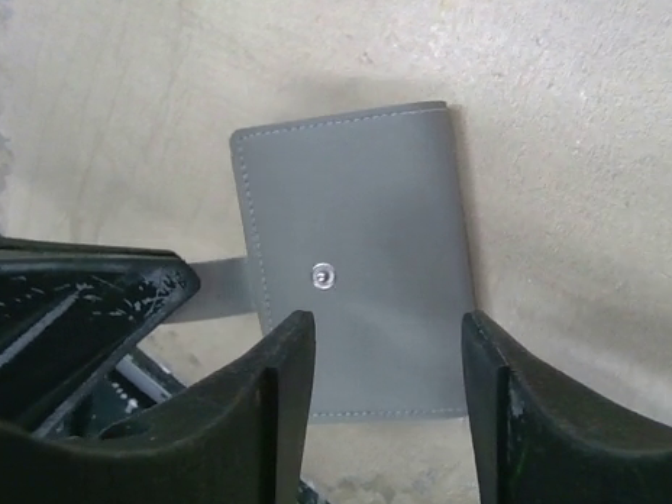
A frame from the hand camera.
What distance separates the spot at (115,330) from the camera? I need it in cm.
17.8 cm from the camera.
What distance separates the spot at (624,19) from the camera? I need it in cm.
15.1 cm from the camera.
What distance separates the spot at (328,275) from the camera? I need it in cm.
20.2 cm from the camera.
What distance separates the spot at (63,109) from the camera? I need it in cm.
32.6 cm from the camera.
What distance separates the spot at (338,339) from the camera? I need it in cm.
20.5 cm from the camera.
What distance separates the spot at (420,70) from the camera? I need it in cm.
19.1 cm from the camera.
